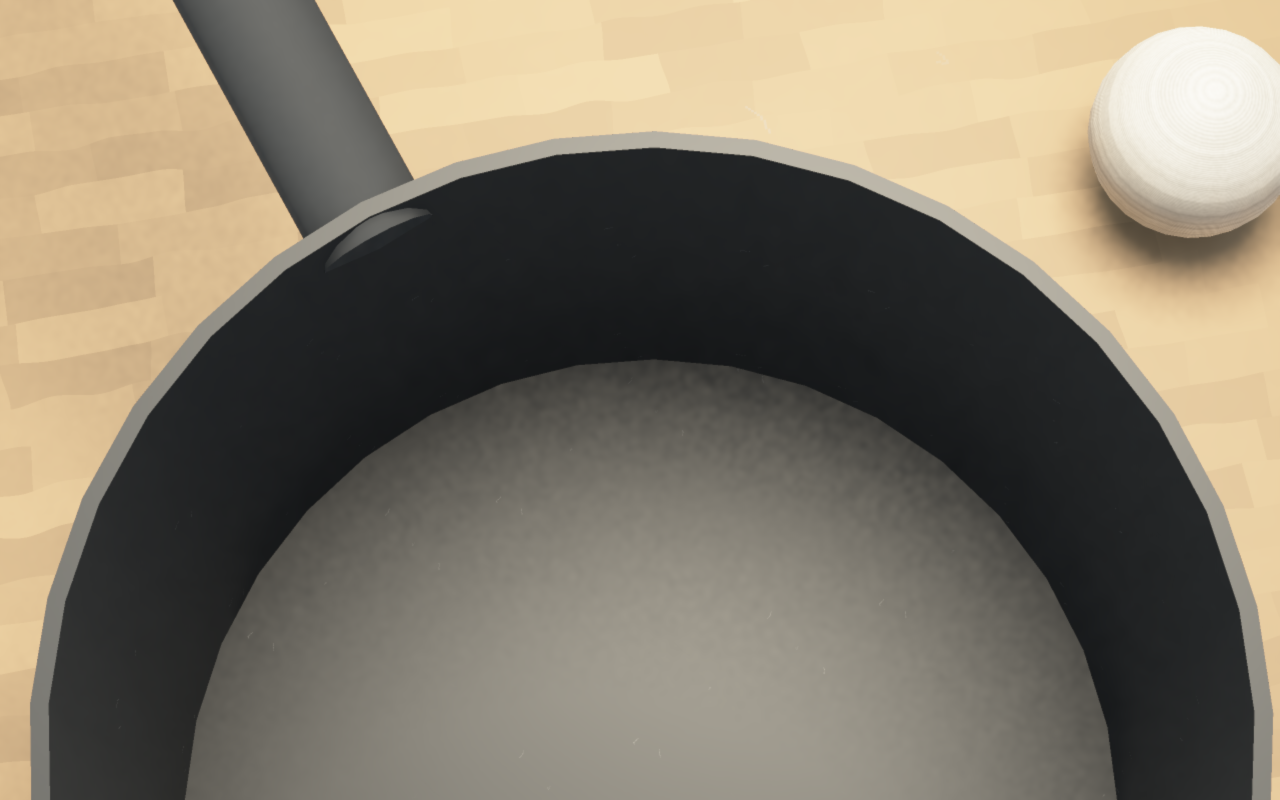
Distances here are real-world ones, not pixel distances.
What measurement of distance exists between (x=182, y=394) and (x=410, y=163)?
14.0cm

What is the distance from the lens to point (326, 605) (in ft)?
1.769

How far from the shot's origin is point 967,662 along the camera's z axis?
0.535m

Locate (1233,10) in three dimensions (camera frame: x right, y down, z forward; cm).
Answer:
(13.2, -8.7, 58.1)

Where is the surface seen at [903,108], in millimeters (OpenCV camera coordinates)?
(58, -64, 575)

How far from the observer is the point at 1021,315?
455 mm

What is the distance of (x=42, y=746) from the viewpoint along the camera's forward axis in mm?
419

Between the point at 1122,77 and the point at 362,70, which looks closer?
the point at 1122,77

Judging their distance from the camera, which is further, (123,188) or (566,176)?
(123,188)

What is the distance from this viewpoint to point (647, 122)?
574 mm

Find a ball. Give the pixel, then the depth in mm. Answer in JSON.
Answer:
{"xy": [1189, 132], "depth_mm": 528}

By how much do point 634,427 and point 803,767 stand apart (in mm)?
79

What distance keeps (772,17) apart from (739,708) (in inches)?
6.13

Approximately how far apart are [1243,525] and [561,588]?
14.3 cm

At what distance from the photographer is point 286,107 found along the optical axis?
448 millimetres

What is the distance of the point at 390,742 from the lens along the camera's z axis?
531 millimetres

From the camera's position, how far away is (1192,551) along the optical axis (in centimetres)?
44.3

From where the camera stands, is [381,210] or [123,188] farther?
[123,188]
